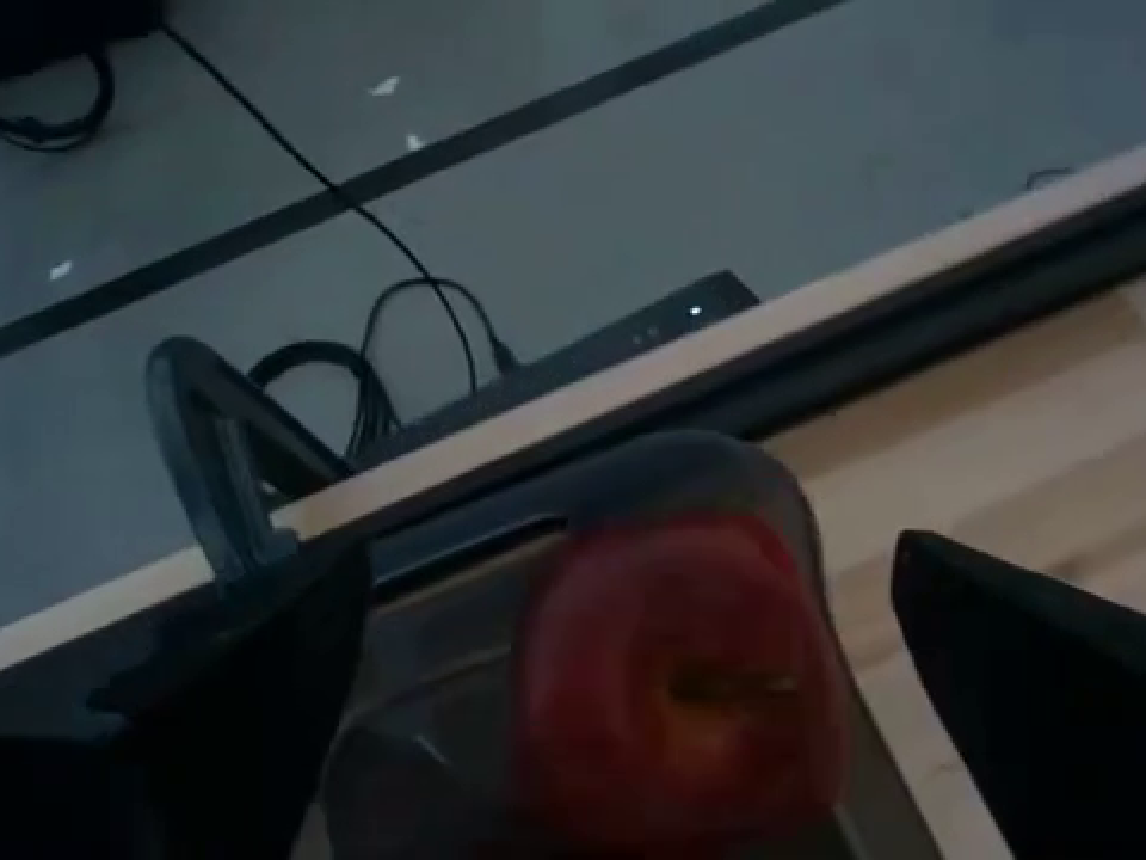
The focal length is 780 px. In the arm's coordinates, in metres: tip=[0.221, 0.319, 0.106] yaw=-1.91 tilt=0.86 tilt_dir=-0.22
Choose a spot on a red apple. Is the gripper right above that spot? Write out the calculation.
Red apple: pixel (686, 682)
Spot straight below the gripper: (651, 609)
Gap right in the picture: about 0.005 m
Gap up in the picture: about -0.011 m
Picture right, in the arm's axes = (cos(yaw), sin(yaw)) = (cos(-1.91), sin(-1.91)) = (-0.333, -0.943)
Picture up, in the arm's axes = (-sin(yaw), cos(yaw)) = (0.943, -0.333)
Move = gap right * picture right + gap up * picture up = 0.005 * (-0.333, -0.943) + (-0.011) * (0.943, -0.333) = (-0.012, -0.001) m
Goal = tip + move = (0.221, 0.319) + (-0.012, -0.001) = (0.209, 0.318) m
Length of the move = sqrt((-0.012)^2 + (-0.001)^2) = 0.012 m
Lined up (within 0.02 m)? 0.012 < 0.02, so yes
